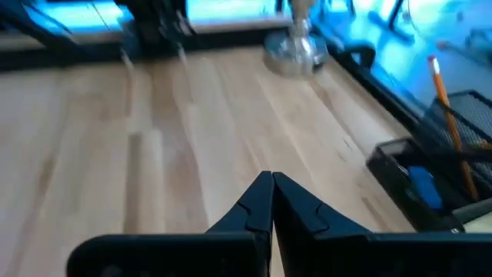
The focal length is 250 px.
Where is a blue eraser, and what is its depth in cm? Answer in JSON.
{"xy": [419, 175], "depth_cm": 27.6}
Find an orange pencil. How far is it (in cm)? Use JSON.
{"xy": [455, 131], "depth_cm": 26.1}
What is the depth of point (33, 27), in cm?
42.6
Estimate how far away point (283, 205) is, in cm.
8.0
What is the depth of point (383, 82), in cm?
44.7
